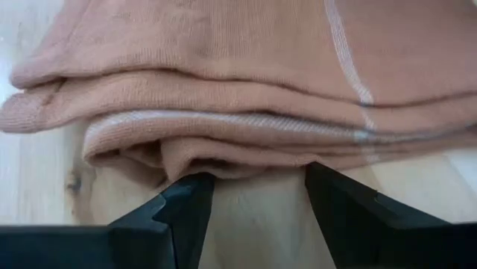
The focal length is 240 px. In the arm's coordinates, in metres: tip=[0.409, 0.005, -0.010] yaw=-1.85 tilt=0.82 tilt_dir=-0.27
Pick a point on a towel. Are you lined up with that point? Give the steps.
Towel: at (246, 90)
Going straight down, the gripper lands at: (262, 175)
Offset right in the picture ≈ -0.008 m
Offset up in the picture ≈ 0.025 m
Picture right, in the arm's axes = (cos(yaw), sin(yaw)) = (cos(-1.85), sin(-1.85)) = (-0.276, -0.961)
Picture up, in the arm's axes = (-sin(yaw), cos(yaw)) = (0.961, -0.276)
Move = offset right · picture right + offset up · picture up = -0.008 · (-0.276, -0.961) + 0.025 · (0.961, -0.276) = (0.026, 0.001) m
Target = tip + move = (0.409, 0.005) + (0.026, 0.001) = (0.435, 0.006) m
Distance to move = √(0.026² + 0.001²) = 0.026 m
Lined up (within 0.02 m)? 0.026 ≥ 0.02, so no
